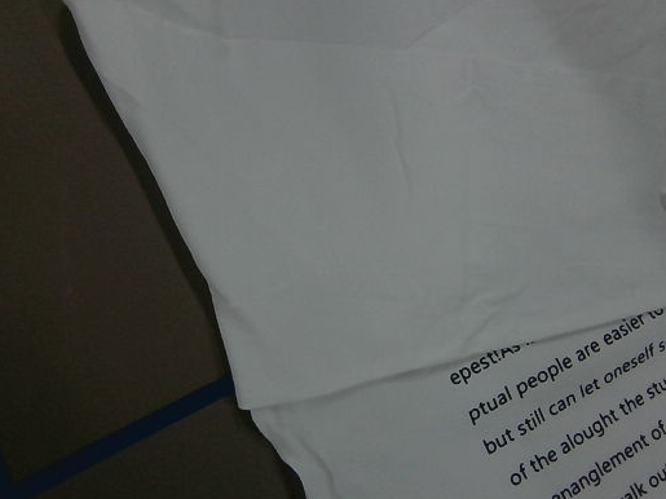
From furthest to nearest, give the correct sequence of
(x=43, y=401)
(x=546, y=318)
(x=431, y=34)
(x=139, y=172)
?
(x=431, y=34) → (x=546, y=318) → (x=139, y=172) → (x=43, y=401)

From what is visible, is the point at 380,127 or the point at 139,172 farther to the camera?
the point at 380,127

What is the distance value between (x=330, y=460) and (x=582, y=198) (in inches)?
8.94

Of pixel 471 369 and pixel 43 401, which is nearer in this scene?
pixel 43 401

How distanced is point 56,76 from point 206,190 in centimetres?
10.5

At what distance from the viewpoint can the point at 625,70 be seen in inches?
16.41

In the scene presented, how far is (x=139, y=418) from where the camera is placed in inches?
12.04

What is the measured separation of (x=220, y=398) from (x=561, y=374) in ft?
0.645

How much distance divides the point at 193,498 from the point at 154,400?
0.054 m

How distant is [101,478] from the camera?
29.6 centimetres

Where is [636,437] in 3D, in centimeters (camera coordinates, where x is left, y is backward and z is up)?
(-18.1, -35.6, -11.2)

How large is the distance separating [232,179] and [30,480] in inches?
7.26

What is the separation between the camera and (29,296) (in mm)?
307

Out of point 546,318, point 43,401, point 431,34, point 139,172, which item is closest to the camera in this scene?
point 43,401

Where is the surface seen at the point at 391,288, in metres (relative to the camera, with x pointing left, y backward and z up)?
(-0.033, -0.342, -0.022)

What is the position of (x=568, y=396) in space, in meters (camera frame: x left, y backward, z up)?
(-0.138, -0.351, -0.086)

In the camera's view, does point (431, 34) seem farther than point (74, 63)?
Yes

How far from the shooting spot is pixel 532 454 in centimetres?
34.0

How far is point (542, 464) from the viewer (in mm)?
340

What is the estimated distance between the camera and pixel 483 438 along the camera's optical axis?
0.336 metres

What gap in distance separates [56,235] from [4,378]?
0.251ft

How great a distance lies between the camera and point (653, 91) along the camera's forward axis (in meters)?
0.419

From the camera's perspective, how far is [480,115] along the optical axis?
38.3 cm
